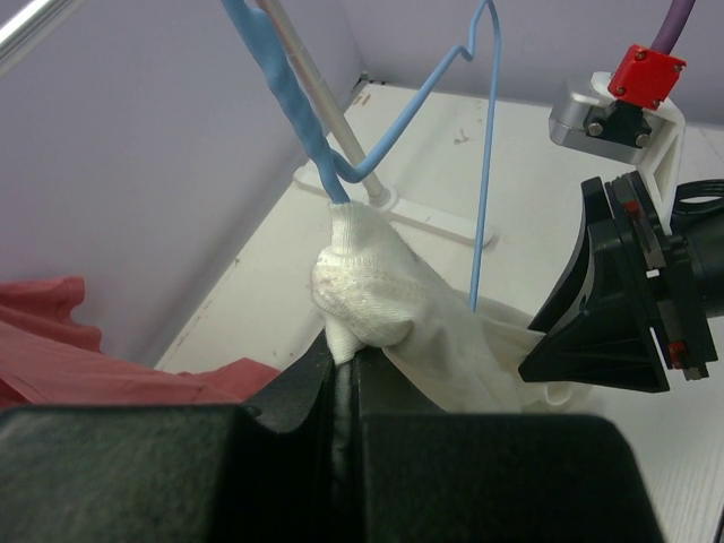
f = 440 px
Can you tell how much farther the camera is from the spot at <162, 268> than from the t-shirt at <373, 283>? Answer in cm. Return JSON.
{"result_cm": 58.7}
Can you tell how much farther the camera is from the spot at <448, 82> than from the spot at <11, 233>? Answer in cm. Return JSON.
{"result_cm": 31.5}
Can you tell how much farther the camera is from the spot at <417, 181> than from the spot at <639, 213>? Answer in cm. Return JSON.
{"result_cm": 50.9}
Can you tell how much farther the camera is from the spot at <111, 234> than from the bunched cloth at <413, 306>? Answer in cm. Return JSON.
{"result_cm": 49.9}
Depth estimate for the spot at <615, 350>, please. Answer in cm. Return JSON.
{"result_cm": 24.0}
